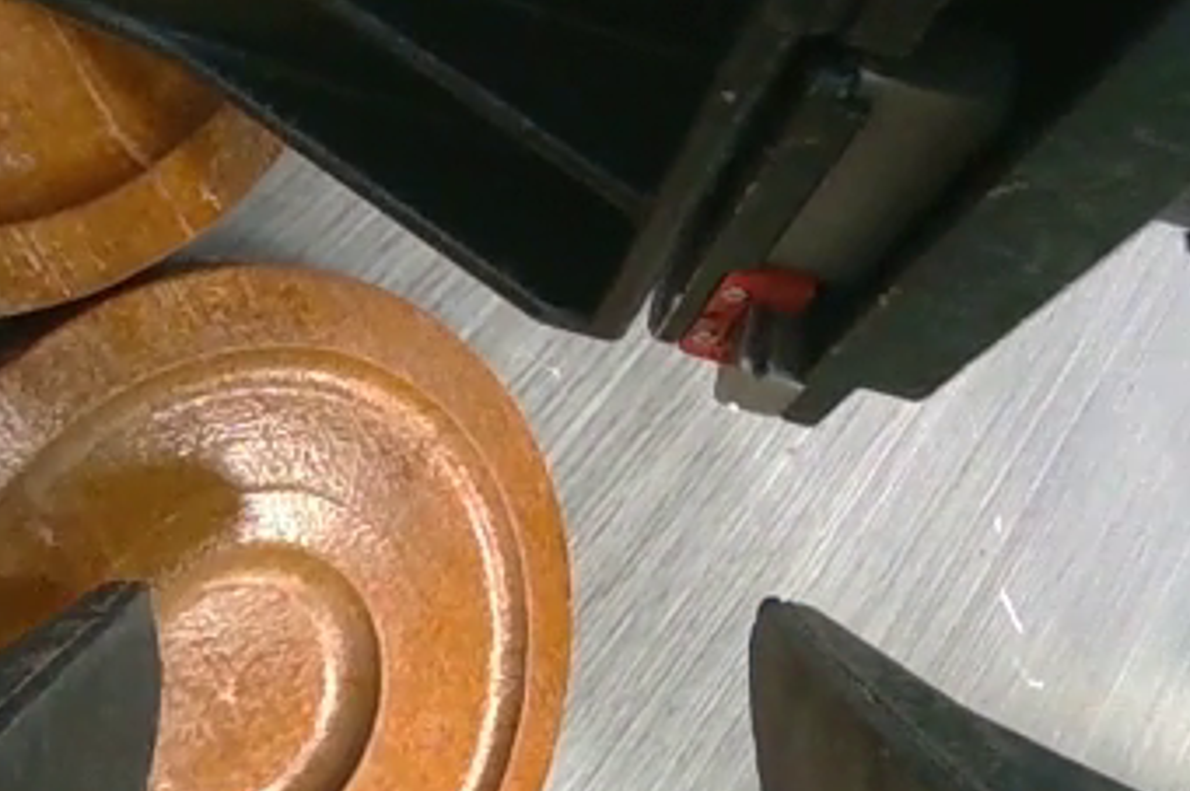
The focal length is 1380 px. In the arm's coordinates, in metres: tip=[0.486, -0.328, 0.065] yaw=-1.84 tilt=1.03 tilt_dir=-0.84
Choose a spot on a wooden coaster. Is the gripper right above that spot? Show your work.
Wooden coaster: pixel (278, 449)
Where the gripper would land: (287, 577)
Offset right in the picture ≈ -0.004 m
Offset up in the picture ≈ 0.017 m
Picture right, in the arm's axes = (cos(yaw), sin(yaw)) = (cos(-1.84), sin(-1.84)) = (-0.266, -0.964)
Picture up, in the arm's axes = (-sin(yaw), cos(yaw)) = (0.964, -0.266)
Move = offset right · picture right + offset up · picture up = -0.004 · (-0.266, -0.964) + 0.017 · (0.964, -0.266) = (0.017, -0.001) m
New position = tip + move = (0.486, -0.328) + (0.017, -0.001) = (0.503, -0.329) m
Length of the move = √(0.017² + (-0.001)²) = 0.017 m
Lined up (within 0.02 m)? 0.017 < 0.02, so yes
